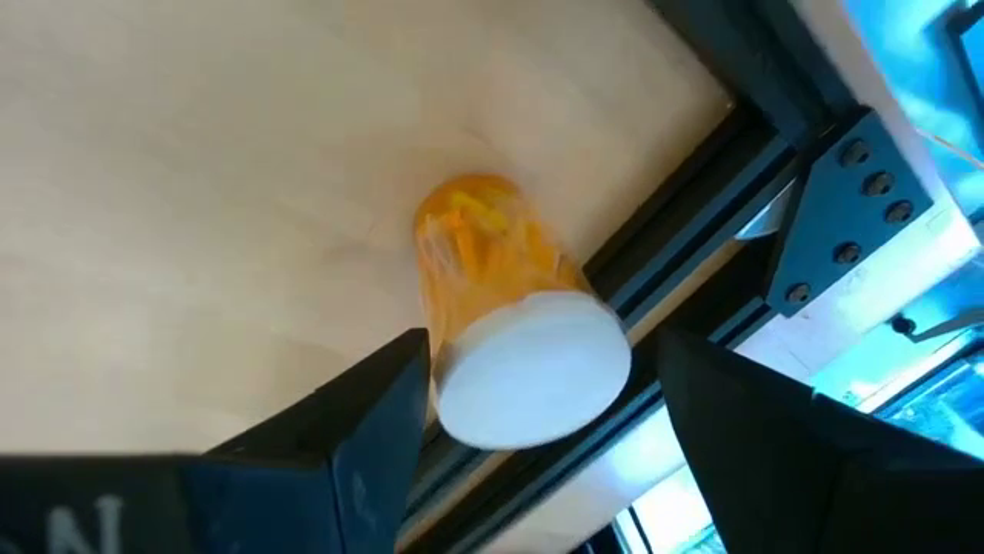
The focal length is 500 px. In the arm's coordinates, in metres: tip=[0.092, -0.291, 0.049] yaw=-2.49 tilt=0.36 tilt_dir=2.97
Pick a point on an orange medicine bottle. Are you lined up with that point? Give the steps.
Orange medicine bottle: at (492, 253)
Going straight down, the gripper lands at: (540, 358)
Gap right in the picture ≈ -0.006 m
Gap up in the picture ≈ 0.016 m
Picture right, in the arm's axes = (cos(yaw), sin(yaw)) = (cos(-2.49), sin(-2.49)) = (-0.795, -0.606)
Picture up, in the arm's axes = (-sin(yaw), cos(yaw)) = (0.606, -0.795)
Move = gap right × picture right + gap up × picture up = -0.006 × (-0.795, -0.606) + 0.016 × (0.606, -0.795) = (0.014, -0.009) m
New position = tip + move = (0.092, -0.291) + (0.014, -0.009) = (0.106, -0.300) m
Length of the move = √(0.014² + (-0.009)²) = 0.017 m
Lined up (within 0.02 m)? 0.017 < 0.02, so yes
